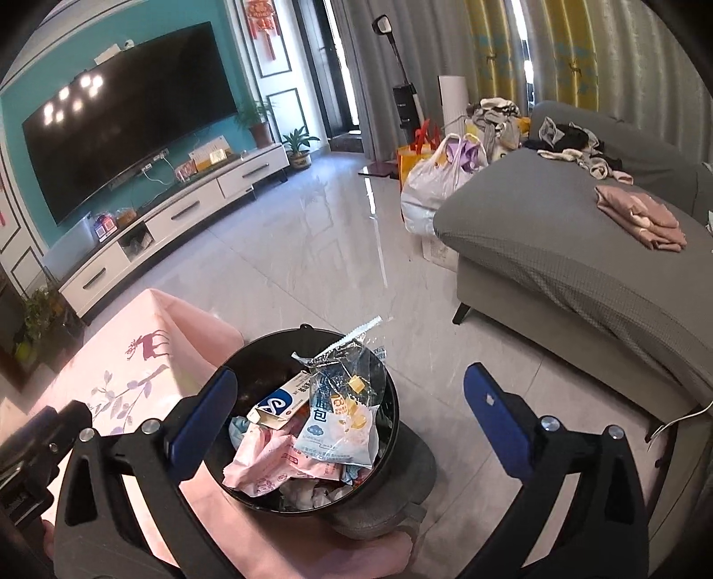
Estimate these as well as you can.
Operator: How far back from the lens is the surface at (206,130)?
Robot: Looks like 65.5 inches.
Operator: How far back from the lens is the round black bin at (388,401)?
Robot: Looks like 10.3 inches.
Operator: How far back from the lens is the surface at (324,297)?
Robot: Looks like 39.6 inches.
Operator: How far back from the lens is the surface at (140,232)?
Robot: Looks like 57.0 inches.
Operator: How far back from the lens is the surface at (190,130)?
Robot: Looks like 61.1 inches.
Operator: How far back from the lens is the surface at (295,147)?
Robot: Looks like 85.1 inches.
